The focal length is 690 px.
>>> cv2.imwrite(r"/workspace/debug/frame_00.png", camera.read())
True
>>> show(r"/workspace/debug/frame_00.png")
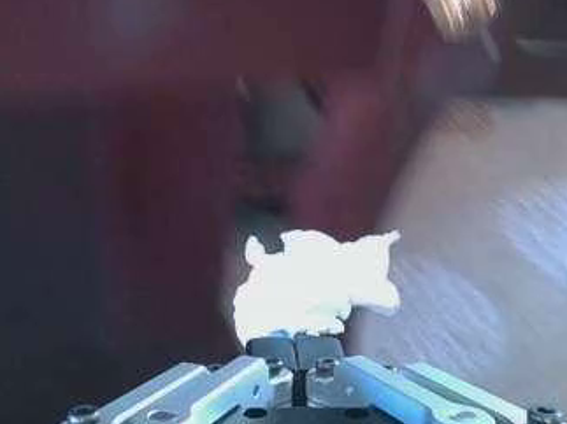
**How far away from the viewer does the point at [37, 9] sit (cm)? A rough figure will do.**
30 centimeters

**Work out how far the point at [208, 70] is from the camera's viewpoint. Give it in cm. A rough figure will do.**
35 centimeters

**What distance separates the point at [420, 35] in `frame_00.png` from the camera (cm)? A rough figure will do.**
38 centimeters

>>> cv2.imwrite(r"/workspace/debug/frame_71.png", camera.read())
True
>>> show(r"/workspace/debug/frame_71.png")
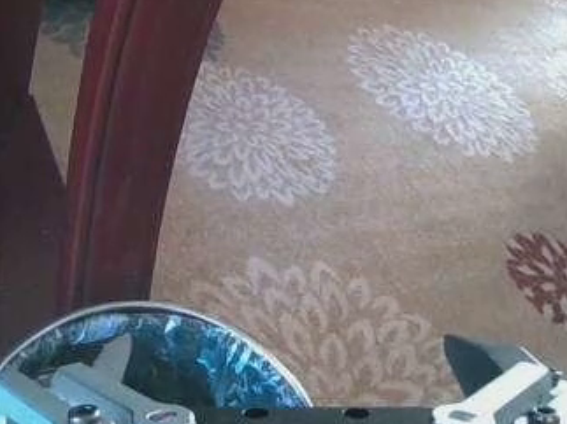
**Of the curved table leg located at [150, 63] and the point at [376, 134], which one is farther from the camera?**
the point at [376, 134]

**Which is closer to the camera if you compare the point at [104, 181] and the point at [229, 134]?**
the point at [104, 181]

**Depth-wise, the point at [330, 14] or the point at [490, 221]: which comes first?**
the point at [490, 221]

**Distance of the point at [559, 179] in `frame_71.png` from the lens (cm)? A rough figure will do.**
136 centimeters

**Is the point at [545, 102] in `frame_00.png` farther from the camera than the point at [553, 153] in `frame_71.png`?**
yes

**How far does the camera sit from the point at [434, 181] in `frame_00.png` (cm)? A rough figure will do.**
161 centimeters

